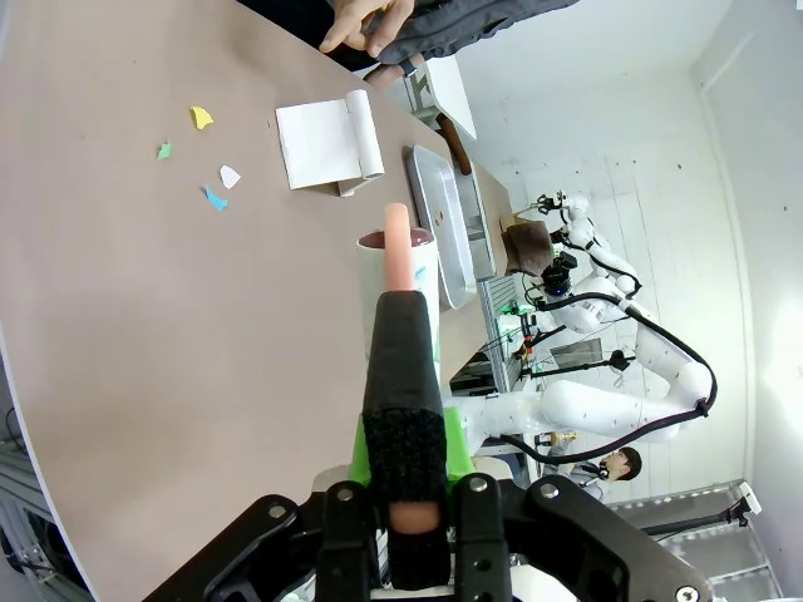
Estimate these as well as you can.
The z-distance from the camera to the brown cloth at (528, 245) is one hundred eight centimetres.
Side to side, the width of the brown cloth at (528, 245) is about eleven centimetres.
